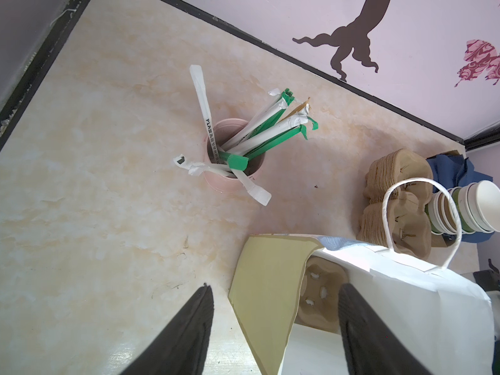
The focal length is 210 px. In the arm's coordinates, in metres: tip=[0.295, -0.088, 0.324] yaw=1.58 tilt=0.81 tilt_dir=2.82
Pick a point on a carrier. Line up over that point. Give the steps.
Carrier: pixel (321, 292)
Going straight down, the gripper lands at: (215, 260)
Gap right in the picture ≈ 0.202 m
Gap up in the picture ≈ -0.060 m
Picture right, in the arm's axes = (cos(yaw), sin(yaw)) = (cos(1.58), sin(1.58)) = (-0.009, 1.000)
Picture up, in the arm's axes = (-sin(yaw), cos(yaw)) = (-1.000, -0.009)
Move = gap right × picture right + gap up × picture up = 0.202 × (-0.009, 1.000) + (-0.060) × (-1.000, -0.009) = (0.058, 0.203) m
New position = tip + move = (0.295, -0.088) + (0.058, 0.203) = (0.353, 0.115) m
Distance to move = √(0.058² + 0.203²) = 0.211 m
Lined up before moving (within 0.02 m)? 0.211 ≥ 0.02, so no
